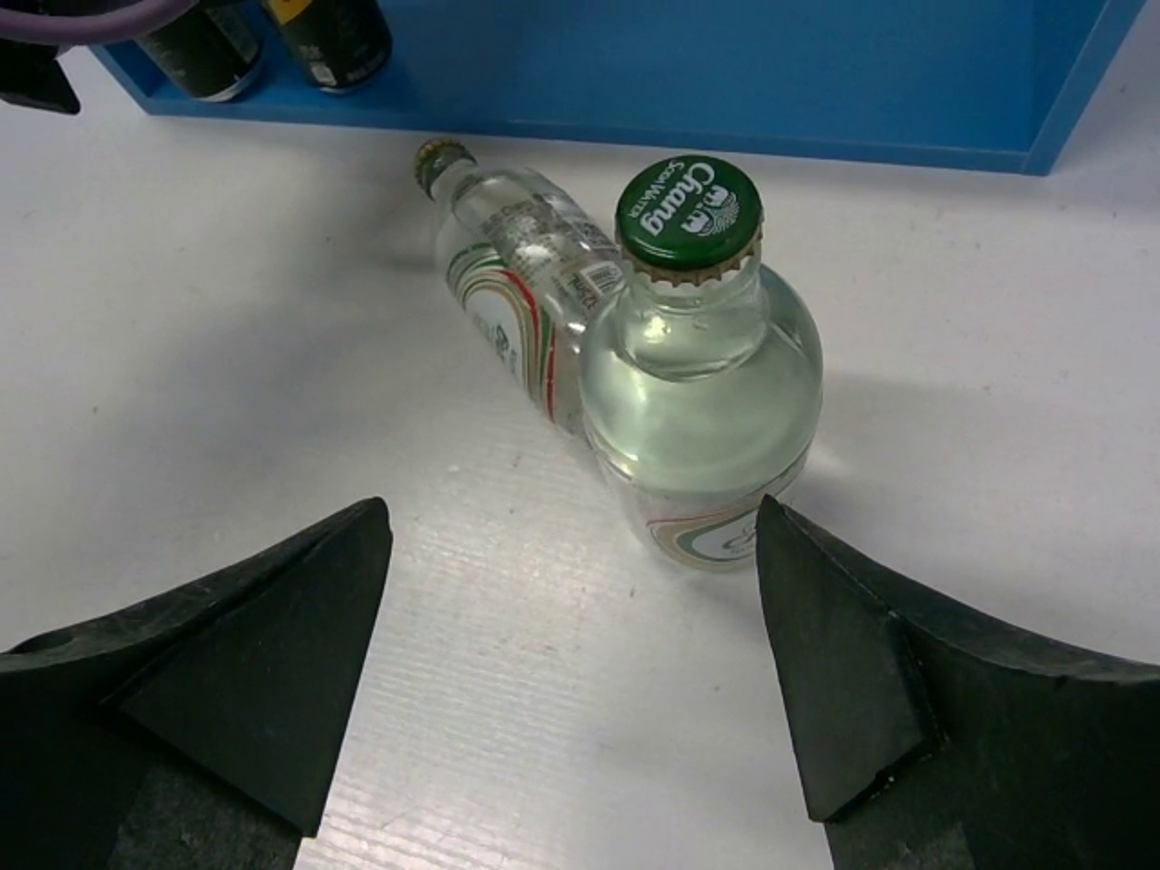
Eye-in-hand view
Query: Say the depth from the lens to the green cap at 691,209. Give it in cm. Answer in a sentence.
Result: I'd say 13.2 cm.
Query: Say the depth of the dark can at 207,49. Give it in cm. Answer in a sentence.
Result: I'd say 38.1 cm.
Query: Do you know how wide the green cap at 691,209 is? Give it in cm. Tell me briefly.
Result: Something like 2.7 cm.
